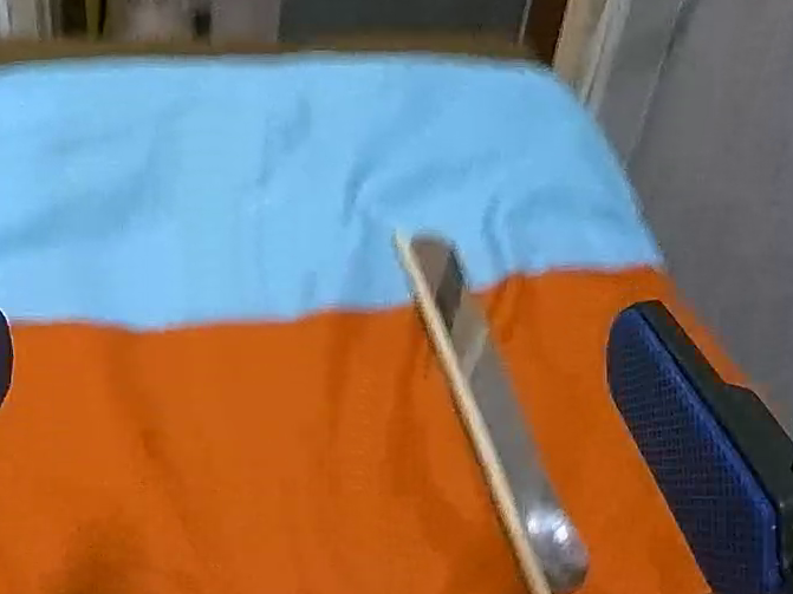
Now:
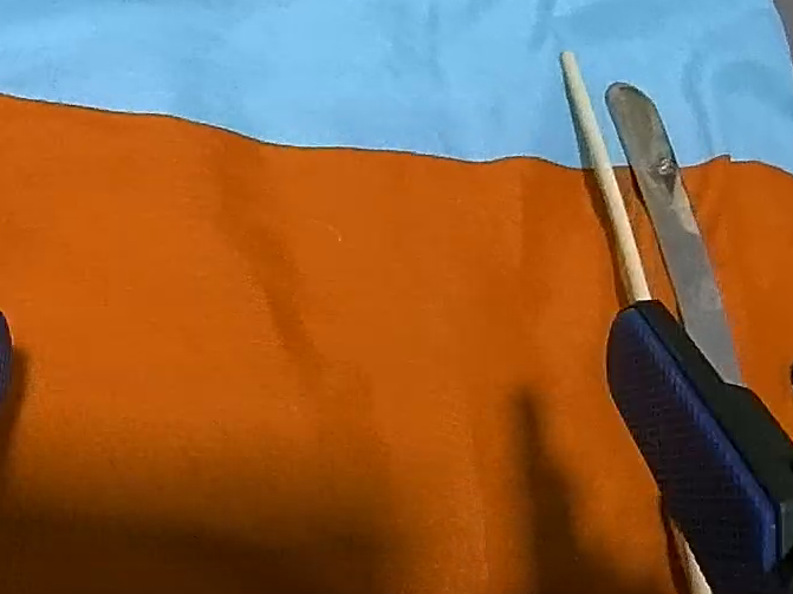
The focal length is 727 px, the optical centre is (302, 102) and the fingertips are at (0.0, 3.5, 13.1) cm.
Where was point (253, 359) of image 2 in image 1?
[131, 486]
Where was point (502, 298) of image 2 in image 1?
[315, 417]
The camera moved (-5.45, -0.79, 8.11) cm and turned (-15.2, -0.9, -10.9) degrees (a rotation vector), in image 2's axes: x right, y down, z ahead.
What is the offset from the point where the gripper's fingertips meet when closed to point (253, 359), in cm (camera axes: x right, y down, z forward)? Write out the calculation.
Match in image 1: (131, 486)
Lens distortion: too large to triangulate
Depth by eye ≈ 13.8 cm
Right of the camera ≈ -1.0 cm
Down from the camera ≈ 5.1 cm
Offset = (right, down, depth) - fingertips = (-1.0, 5.1, 13.8) - (0.0, 3.5, 13.1) = (-1.0, 1.6, 0.7) cm
Would the fingertips close on that exact spot? maybe
